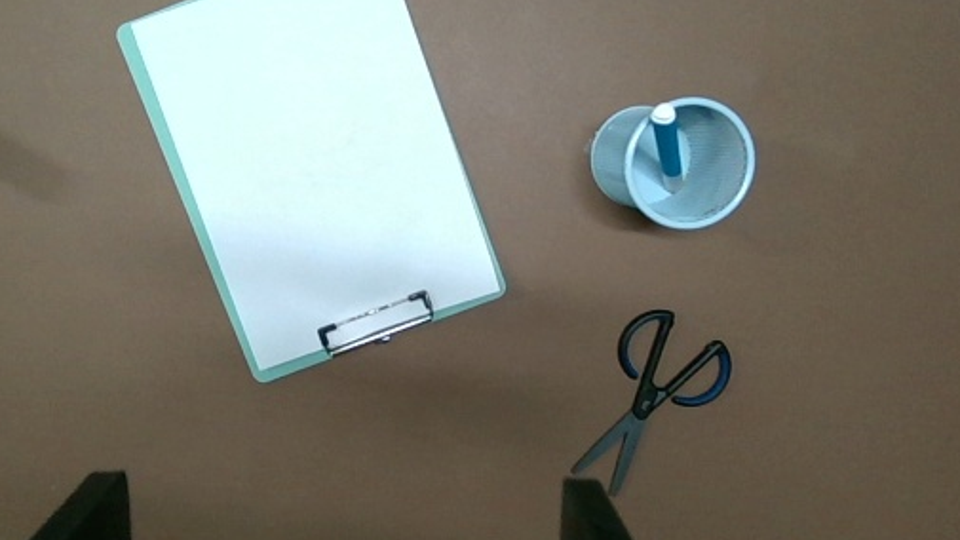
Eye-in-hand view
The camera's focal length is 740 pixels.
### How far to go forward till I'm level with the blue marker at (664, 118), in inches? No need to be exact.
~13 inches

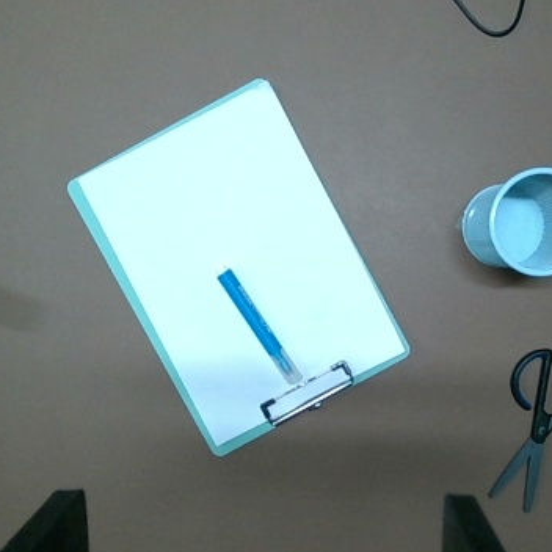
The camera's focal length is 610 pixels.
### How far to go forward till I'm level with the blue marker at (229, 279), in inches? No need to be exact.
~17 inches

